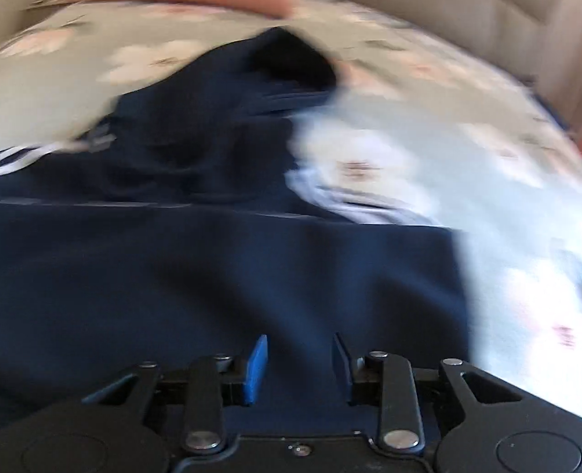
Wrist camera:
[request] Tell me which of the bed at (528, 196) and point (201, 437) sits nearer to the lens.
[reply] Going with point (201, 437).
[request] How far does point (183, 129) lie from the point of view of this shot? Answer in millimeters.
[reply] The camera is 266 mm from point (183, 129).
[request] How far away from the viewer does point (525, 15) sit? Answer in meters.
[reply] That's 1.030 m.
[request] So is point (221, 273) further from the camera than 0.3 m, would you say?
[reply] no
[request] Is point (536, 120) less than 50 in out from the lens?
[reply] yes
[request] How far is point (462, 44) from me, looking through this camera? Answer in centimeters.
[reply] Point (462, 44) sits about 116.6 cm away.
